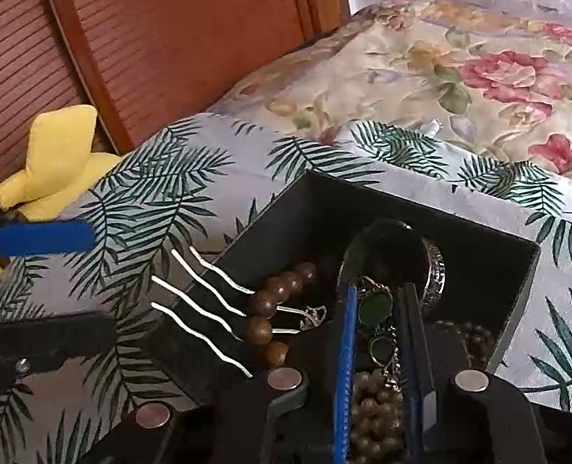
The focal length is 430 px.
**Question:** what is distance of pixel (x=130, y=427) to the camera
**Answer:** 0.073 meters

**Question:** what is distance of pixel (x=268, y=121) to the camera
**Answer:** 0.822 meters

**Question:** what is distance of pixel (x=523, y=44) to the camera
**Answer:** 0.916 meters

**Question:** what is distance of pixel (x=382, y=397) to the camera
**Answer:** 0.167 meters

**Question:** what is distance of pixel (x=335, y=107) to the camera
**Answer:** 0.854 meters

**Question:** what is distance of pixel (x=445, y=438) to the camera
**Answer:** 0.068 meters

